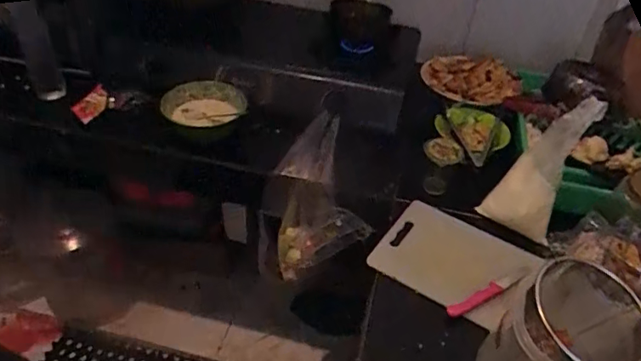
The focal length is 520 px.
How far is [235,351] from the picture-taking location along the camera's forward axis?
160.1 cm

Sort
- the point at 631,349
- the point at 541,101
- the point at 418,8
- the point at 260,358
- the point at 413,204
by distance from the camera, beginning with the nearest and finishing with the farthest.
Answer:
the point at 631,349
the point at 413,204
the point at 541,101
the point at 418,8
the point at 260,358

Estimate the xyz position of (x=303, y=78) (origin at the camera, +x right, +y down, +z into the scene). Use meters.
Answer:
(-0.038, -0.232, 1.177)

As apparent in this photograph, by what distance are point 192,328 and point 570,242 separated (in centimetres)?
115.7

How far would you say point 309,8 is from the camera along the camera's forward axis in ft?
3.29

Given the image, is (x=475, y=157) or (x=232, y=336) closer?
(x=475, y=157)

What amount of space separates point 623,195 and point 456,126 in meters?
0.35

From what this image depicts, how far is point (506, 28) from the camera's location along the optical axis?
4.758 feet

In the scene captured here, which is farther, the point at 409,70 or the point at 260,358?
the point at 260,358

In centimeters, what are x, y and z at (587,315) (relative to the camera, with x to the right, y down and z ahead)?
(34.8, 17.5, 67.0)

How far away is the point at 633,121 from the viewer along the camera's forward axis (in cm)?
115.9

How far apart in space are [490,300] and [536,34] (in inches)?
40.14

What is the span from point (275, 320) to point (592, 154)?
101.4cm

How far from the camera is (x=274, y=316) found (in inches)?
63.29

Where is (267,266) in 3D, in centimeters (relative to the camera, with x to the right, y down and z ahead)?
(-15.9, 25.6, 154.2)

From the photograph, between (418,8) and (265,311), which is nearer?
(418,8)

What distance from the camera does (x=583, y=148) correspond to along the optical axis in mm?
1058

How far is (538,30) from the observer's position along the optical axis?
1521 mm

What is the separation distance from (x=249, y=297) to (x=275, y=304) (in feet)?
0.28

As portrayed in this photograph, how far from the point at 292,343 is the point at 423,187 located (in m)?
0.83

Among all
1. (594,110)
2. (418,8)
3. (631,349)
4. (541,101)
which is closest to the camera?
(631,349)

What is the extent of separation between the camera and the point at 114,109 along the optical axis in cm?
127.3

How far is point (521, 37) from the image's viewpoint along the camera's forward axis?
58.96 inches
